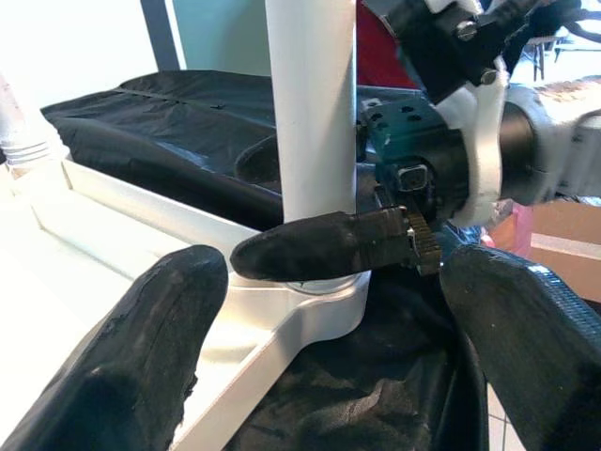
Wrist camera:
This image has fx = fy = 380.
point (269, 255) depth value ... 0.152 m
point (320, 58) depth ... 0.137 m
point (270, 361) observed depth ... 0.166 m
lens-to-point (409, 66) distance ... 0.138 m
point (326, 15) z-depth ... 0.131 m
